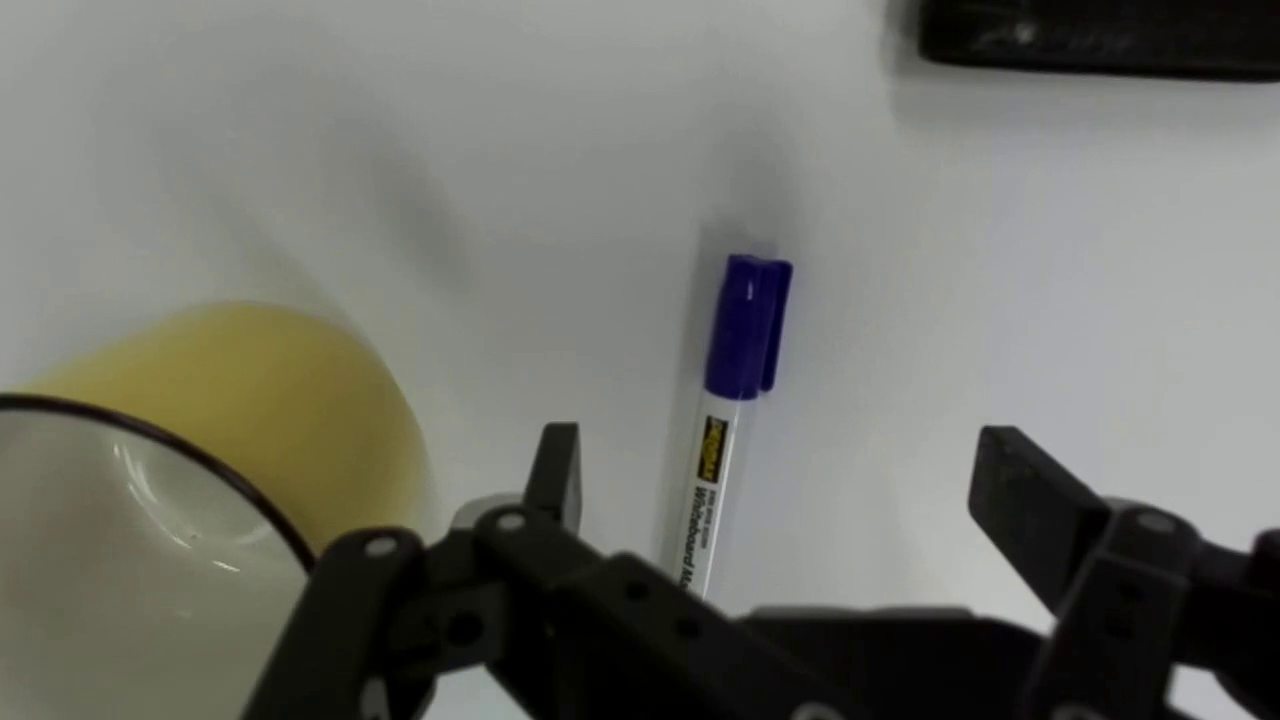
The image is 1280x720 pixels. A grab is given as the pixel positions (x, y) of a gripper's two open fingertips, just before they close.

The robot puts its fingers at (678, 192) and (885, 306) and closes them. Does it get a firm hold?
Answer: No

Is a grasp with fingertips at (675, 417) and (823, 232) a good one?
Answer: No

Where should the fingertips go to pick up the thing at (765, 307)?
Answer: [[621, 396], [842, 399]]

